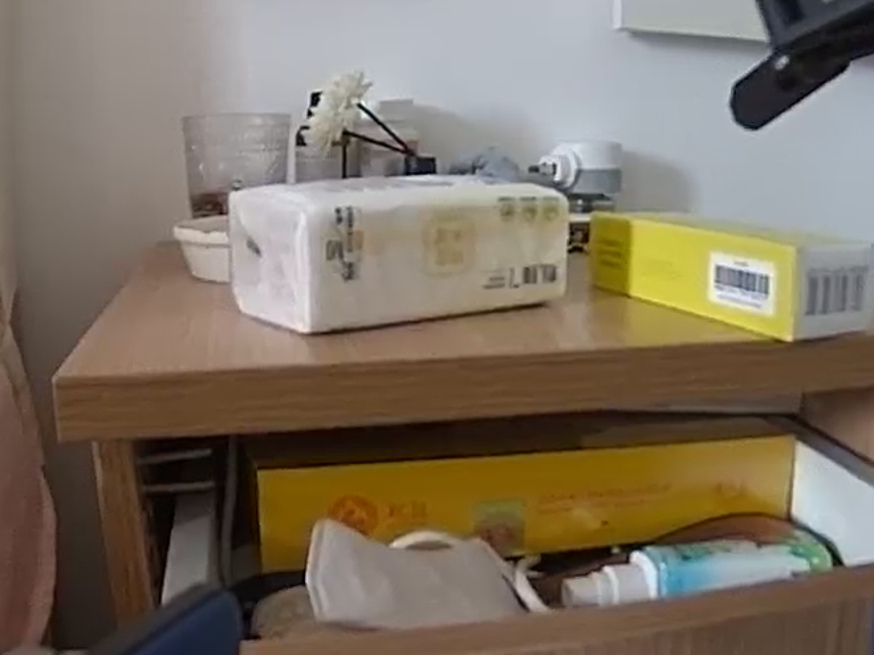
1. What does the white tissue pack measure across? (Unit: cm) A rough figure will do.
6 cm
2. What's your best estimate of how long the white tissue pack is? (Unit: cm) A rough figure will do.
15 cm
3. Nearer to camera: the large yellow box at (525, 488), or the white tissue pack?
the white tissue pack
